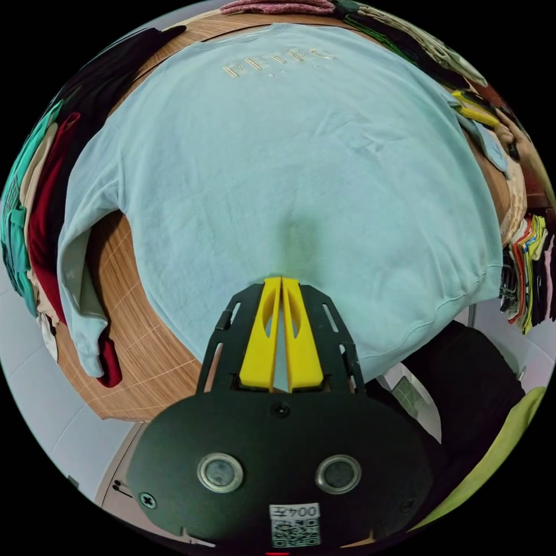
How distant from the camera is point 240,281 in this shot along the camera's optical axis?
0.568 feet

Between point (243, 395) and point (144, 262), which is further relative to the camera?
point (144, 262)

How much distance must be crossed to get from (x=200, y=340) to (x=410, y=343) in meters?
0.29

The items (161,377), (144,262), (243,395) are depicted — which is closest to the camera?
(243,395)

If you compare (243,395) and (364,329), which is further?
(364,329)

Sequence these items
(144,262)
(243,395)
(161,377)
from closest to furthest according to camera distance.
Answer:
(243,395) → (144,262) → (161,377)

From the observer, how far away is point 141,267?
6.46 inches

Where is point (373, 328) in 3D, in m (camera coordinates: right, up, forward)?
(0.115, -0.056, 0.177)

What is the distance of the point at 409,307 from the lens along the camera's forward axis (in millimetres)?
170

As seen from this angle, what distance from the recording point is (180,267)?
16.9cm

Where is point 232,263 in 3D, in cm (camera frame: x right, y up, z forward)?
(-5.0, 2.1, 16.9)

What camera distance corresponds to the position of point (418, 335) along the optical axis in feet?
0.58

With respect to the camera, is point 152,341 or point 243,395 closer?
point 243,395

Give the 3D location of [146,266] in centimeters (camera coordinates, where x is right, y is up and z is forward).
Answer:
(-16.7, 2.1, 16.4)

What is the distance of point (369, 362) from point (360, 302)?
0.314ft

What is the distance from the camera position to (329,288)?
6.77 inches

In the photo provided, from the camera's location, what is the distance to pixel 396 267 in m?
0.16

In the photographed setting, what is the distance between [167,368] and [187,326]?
0.13m

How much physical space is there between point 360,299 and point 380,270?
0.04 m

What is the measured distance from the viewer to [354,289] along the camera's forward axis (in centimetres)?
17.0

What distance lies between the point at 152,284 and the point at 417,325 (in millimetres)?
360

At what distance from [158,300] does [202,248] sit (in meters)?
0.09

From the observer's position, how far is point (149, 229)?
0.512 feet
